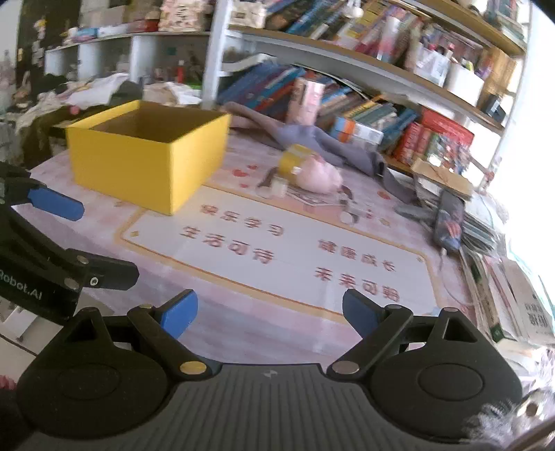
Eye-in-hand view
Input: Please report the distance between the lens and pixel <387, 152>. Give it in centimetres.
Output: 76.9 cm
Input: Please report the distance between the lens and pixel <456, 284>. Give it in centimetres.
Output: 39.3 cm
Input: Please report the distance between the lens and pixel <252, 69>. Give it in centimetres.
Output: 73.1 cm
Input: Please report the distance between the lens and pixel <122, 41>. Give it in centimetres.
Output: 90.4 cm
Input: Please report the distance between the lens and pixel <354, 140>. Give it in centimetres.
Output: 71.4 cm
